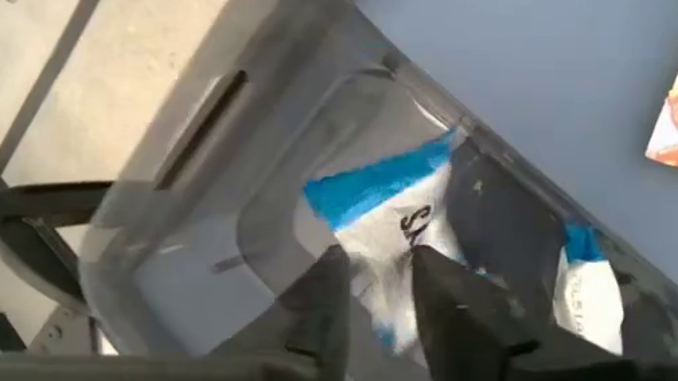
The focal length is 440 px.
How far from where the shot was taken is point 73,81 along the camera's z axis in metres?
1.37

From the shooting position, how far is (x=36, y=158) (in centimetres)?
146.7

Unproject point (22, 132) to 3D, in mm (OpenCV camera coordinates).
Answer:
(-1079, -197, 1483)

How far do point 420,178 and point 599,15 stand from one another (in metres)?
0.10

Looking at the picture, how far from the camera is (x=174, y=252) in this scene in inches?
9.10

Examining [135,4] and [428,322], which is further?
[135,4]

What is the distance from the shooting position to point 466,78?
0.18 m

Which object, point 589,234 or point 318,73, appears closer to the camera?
point 589,234

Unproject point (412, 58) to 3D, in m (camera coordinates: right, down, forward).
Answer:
(0.031, -0.056, 0.185)

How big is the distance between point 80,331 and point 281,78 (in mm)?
181

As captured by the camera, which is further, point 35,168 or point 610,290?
point 35,168

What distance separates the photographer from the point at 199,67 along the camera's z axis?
132 millimetres

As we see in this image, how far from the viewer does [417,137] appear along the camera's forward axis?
0.19 metres

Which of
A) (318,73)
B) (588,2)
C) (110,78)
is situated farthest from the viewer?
(110,78)

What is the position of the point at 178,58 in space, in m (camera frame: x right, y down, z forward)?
(-0.440, -0.361, 1.200)

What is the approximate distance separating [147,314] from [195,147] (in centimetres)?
12.0

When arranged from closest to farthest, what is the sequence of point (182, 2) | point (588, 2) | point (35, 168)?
1. point (588, 2)
2. point (182, 2)
3. point (35, 168)

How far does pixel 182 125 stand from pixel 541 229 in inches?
5.41

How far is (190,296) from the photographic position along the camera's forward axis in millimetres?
229

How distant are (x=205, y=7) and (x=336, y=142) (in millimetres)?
1111

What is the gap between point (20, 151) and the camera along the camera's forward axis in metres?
1.50

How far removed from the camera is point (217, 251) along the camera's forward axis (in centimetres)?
22.2

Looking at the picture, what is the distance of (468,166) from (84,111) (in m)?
1.48
